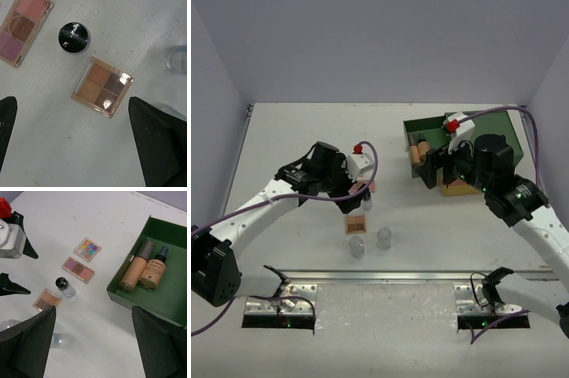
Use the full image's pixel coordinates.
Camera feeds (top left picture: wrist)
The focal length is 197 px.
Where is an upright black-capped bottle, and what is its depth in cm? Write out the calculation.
Position in the image: (74, 37)
Opposite edges: (58, 37), (89, 37)
Apparent span = 89 - 58 = 31 px
Physical span ≈ 3.1 cm
Depth = focal length · physical span / apparent span = 197 · 3.1 / 31 = 19.7 cm
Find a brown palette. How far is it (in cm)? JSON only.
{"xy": [102, 86], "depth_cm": 27.9}
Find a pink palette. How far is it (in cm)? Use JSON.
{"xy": [21, 25], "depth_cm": 26.9}
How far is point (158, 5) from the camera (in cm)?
26.8
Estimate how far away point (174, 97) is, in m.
0.286
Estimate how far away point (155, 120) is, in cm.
9.8
